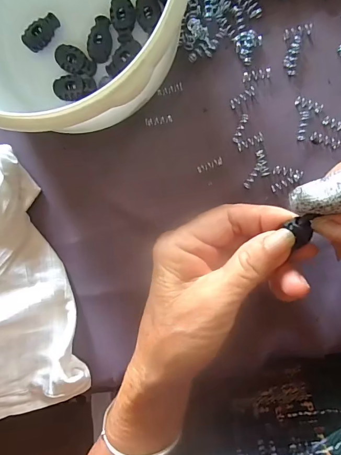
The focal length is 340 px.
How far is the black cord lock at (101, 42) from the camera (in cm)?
23.7
